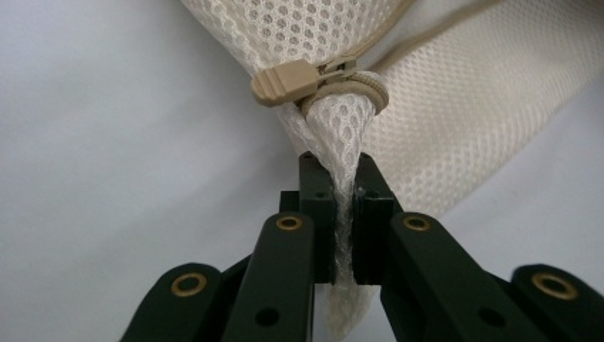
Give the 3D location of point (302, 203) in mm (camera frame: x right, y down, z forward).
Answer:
(1, 8, 77)

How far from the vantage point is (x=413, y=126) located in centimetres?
12.2

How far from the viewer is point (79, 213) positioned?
9.7 centimetres

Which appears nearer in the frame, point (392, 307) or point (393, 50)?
point (392, 307)

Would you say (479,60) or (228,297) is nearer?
(228,297)

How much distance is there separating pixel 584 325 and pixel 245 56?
0.322ft

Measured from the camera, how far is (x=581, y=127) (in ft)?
0.55

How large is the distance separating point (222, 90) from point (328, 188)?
0.06 metres

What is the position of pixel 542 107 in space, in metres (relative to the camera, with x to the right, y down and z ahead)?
(0.120, -0.031, 0.152)

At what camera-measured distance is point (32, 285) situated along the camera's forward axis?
0.09 meters

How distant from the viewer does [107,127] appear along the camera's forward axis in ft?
0.35

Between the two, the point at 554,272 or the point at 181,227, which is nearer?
the point at 554,272

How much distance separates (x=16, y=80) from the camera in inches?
4.17

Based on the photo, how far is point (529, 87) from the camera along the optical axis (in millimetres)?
154

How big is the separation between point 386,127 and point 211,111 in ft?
0.23

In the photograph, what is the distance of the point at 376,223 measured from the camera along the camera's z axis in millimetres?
78

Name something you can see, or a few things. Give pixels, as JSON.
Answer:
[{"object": "mesh bag", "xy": [470, 91]}]

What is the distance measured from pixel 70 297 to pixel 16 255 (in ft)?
0.07
